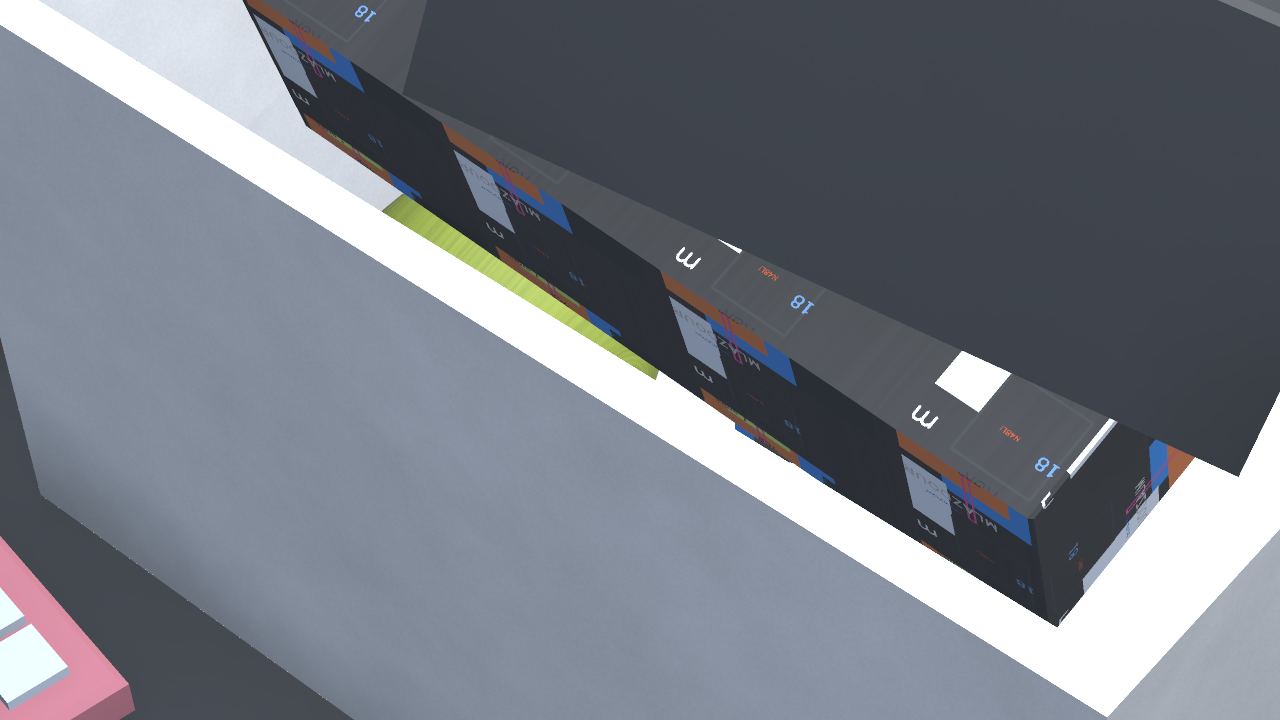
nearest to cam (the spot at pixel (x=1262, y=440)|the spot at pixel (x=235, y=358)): the spot at pixel (x=235, y=358)
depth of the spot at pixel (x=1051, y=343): 23.7 inches
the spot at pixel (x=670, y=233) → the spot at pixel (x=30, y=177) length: 5.5 inches
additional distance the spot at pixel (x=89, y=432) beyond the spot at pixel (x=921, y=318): 5.2 inches
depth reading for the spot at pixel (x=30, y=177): 26.9 inches
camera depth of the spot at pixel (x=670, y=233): 25.5 inches
